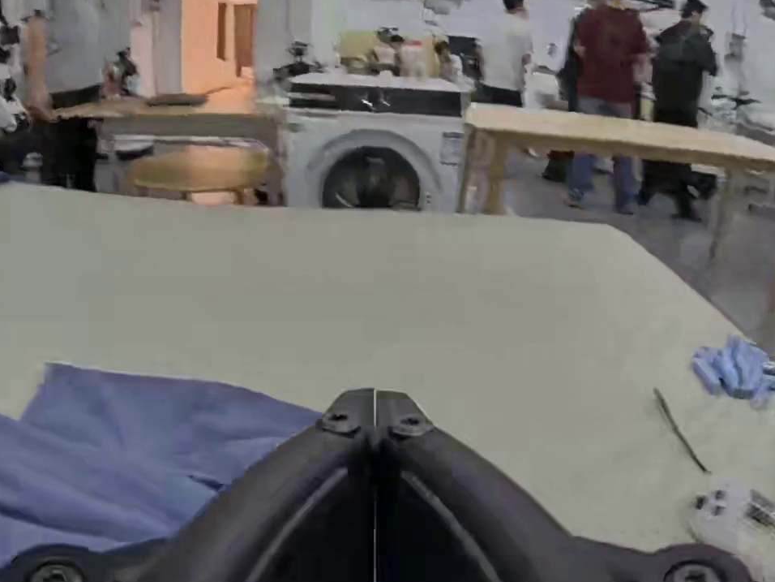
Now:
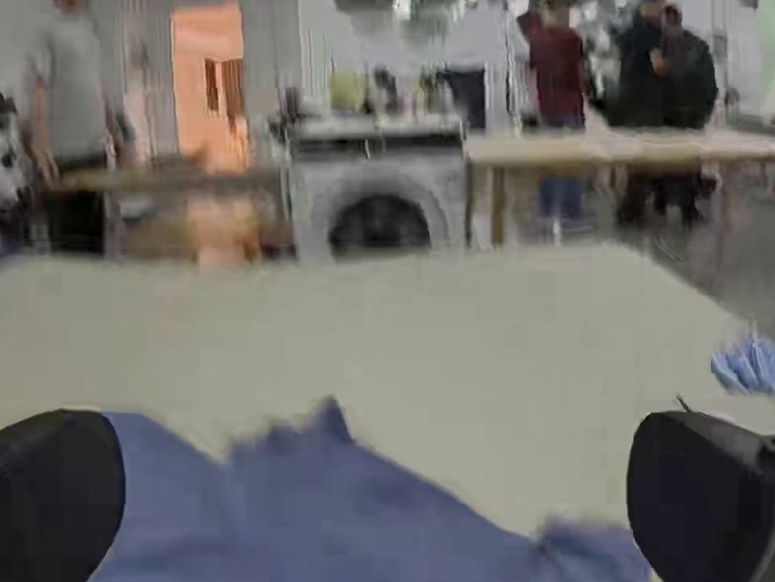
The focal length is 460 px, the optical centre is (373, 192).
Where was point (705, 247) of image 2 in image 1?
[698, 245]
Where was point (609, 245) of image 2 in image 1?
[604, 229]
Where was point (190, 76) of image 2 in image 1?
[199, 21]
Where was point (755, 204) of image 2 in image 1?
[753, 210]
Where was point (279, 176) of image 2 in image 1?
[277, 125]
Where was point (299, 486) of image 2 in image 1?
[253, 438]
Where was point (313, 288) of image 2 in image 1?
[296, 239]
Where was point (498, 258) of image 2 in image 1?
[489, 228]
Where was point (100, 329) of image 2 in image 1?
[77, 262]
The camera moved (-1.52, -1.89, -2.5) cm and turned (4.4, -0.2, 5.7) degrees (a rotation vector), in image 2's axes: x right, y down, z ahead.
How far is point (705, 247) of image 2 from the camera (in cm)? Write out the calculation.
In image 1: (698, 245)
Lens distortion: too large to triangulate
Depth ≈ 249.7 cm
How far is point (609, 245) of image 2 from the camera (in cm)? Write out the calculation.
In image 1: (604, 229)
Lens distortion: too large to triangulate
Depth ≈ 110.7 cm
